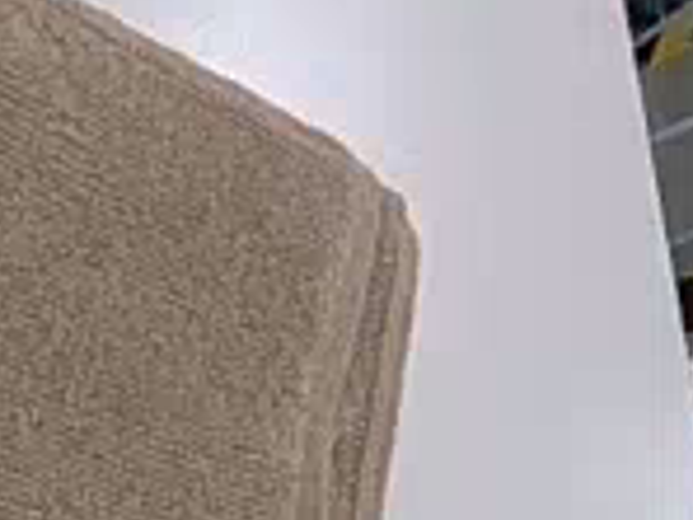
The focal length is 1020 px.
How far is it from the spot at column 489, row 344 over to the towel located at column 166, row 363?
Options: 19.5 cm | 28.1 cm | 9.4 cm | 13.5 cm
13.5 cm

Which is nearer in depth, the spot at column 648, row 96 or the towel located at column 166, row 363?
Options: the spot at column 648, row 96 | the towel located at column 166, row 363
the towel located at column 166, row 363

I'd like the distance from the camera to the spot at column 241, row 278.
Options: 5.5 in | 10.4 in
10.4 in

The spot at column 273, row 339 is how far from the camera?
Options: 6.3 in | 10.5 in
10.5 in

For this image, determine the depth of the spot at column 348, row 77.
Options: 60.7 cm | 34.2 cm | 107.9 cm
34.2 cm

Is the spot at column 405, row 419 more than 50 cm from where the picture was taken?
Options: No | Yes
No

